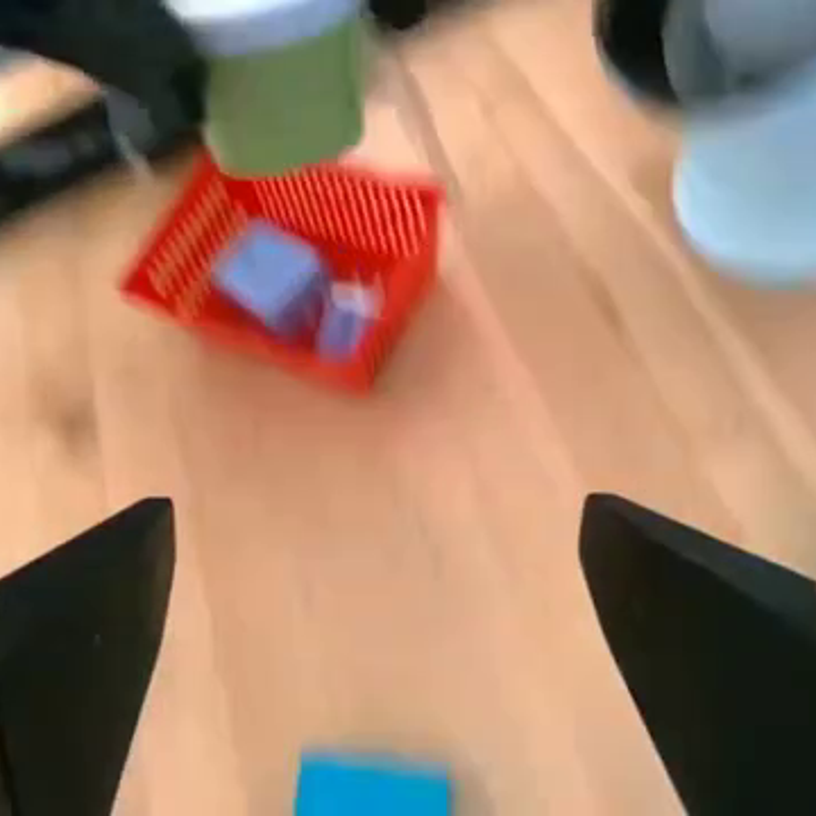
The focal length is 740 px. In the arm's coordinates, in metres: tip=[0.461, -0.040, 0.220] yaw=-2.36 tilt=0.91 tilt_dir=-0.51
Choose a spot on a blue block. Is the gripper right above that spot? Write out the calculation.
Blue block: at (352, 785)
Going straight down, the gripper lands at: (532, 706)
Error right in the image ≈ -0.073 m
Error up in the image ≈ -0.028 m
Image right, in the arm's axes = (cos(yaw), sin(yaw)) = (cos(-2.36), sin(-2.36)) = (-0.710, -0.704)
Image up, in the arm's axes = (-sin(yaw), cos(yaw)) = (0.704, -0.710)
Move = error right × image right + error up × image up = -0.073 × (-0.710, -0.704) + (-0.028) × (0.704, -0.710) = (0.032, 0.071) m
Target = tip + move = (0.461, -0.040) + (0.032, 0.071) = (0.493, 0.031) m
Distance to move = √(0.032² + 0.071²) = 0.078 m
Lined up (within 0.02 m)? 0.078 ≥ 0.02, so no
